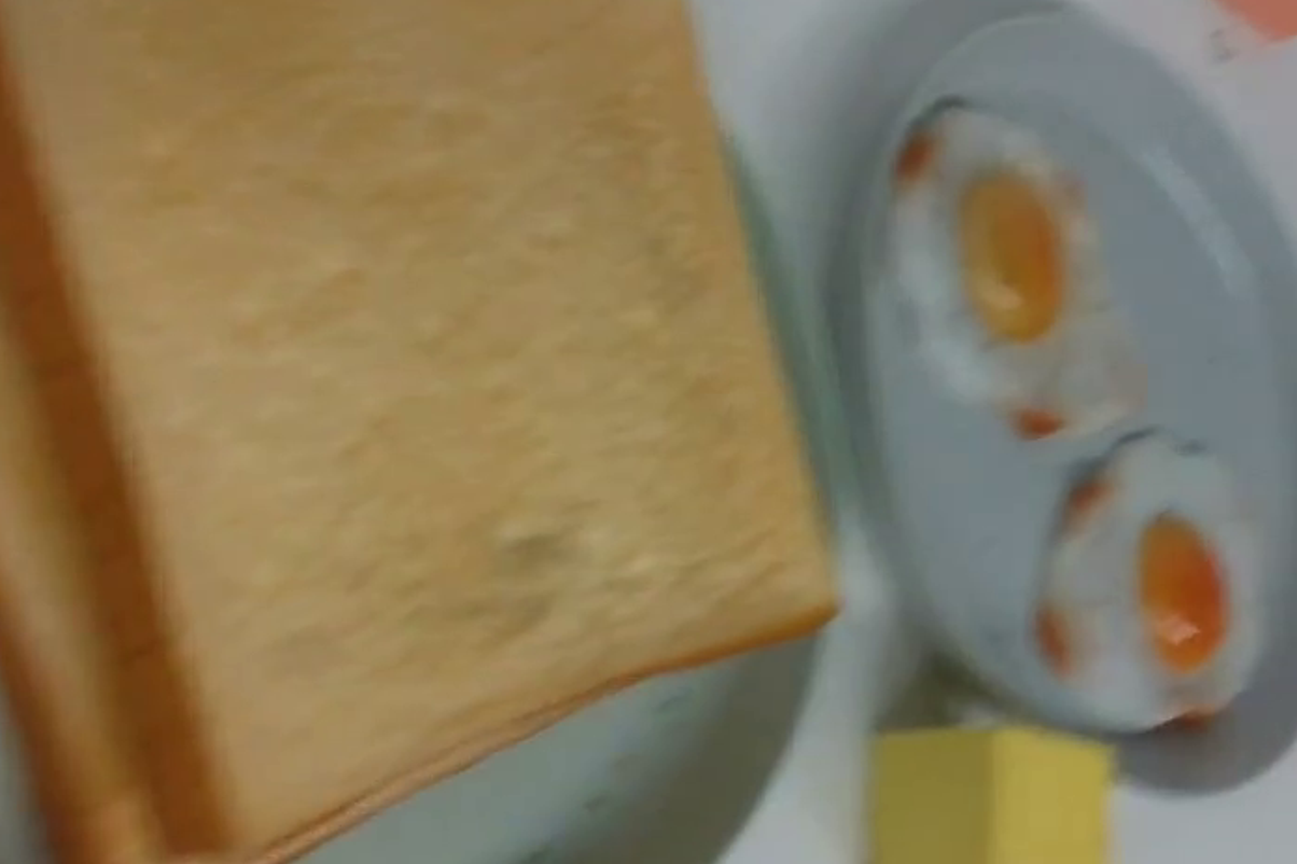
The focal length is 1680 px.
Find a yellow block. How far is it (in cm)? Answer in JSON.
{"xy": [991, 797], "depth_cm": 31.3}
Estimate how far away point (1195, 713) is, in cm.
40.9
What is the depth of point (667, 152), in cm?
26.9
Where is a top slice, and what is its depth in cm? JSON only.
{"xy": [344, 148], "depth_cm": 22.1}
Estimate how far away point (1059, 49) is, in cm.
41.1
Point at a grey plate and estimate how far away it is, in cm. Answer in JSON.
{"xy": [999, 45], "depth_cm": 39.3}
